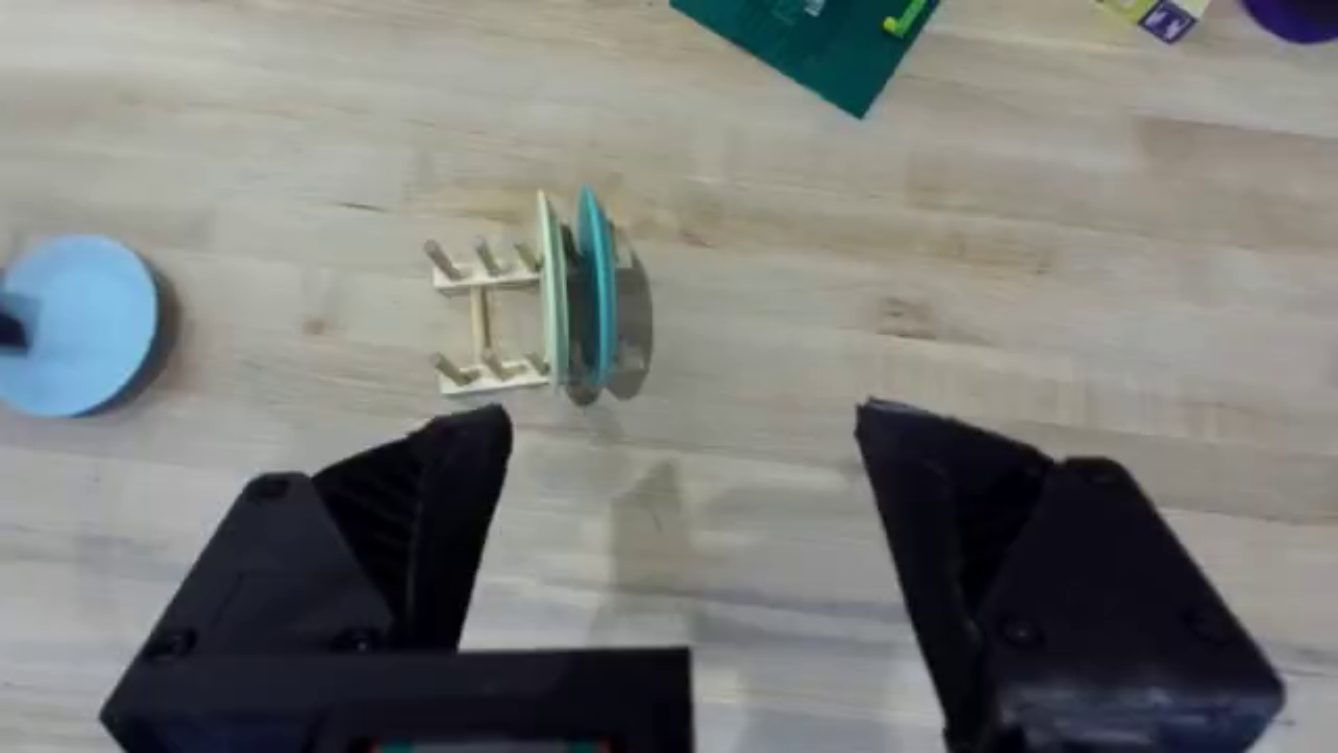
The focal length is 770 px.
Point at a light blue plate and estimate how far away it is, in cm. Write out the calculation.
Position in the image: (76, 285)
Endpoints: (79, 237), (79, 413)
Span in pixels = 413 − 237 = 176 px
Actual span ≈ 11.7 cm
Distance from the camera = focal length × actual span / span in pixels = 770 × 11.7 / 176 = 51.2 cm
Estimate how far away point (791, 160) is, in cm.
52.6
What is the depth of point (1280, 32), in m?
0.555
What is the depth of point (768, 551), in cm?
47.4
